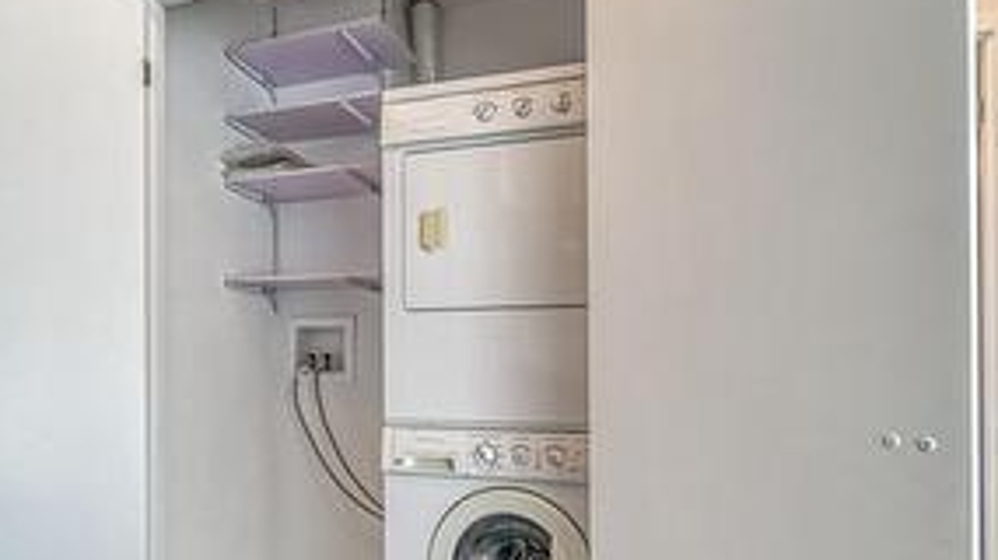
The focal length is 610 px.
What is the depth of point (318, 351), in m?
2.607
